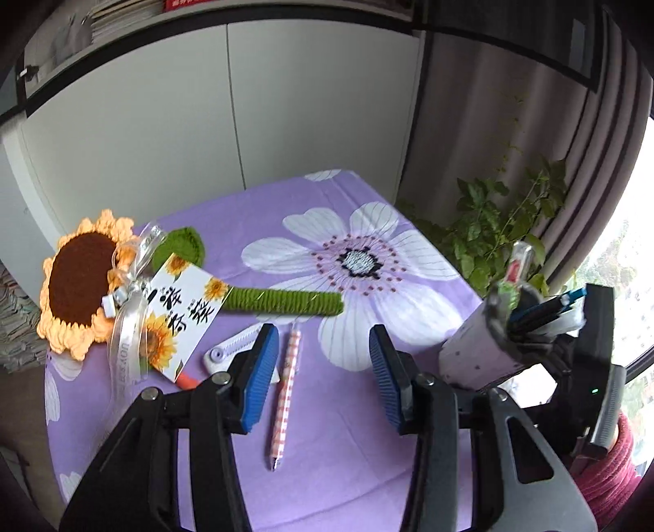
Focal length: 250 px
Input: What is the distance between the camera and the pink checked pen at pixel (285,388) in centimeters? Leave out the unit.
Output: 18.9
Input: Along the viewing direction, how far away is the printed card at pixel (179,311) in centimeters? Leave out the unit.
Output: 20.7
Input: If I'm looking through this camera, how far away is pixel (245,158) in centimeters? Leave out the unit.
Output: 54.0
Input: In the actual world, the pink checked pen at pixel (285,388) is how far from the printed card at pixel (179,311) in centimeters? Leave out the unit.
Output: 12.3
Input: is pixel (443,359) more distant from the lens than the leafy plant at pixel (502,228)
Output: No.
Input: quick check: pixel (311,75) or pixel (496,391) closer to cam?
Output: pixel (496,391)
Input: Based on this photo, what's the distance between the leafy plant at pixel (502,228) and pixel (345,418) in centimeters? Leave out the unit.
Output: 46.8
